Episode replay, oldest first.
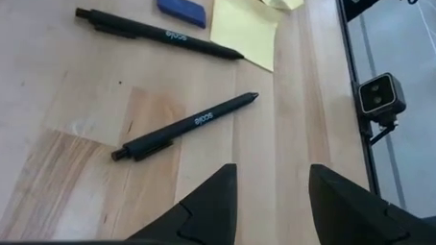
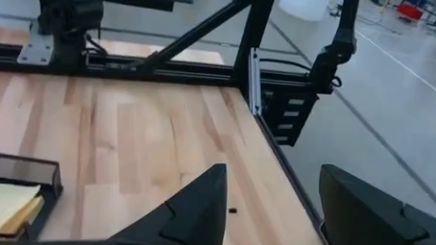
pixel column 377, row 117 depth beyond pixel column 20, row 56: 198.7 cm
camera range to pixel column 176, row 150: 53.2 cm
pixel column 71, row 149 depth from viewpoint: 48.6 cm
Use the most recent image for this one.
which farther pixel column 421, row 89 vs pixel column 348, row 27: pixel column 421, row 89
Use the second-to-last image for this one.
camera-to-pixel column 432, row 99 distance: 289.7 cm
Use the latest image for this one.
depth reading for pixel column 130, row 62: 67.7 cm
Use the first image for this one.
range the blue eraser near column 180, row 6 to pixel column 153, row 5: 2.3 cm
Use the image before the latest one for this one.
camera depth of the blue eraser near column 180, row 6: 27.6 cm
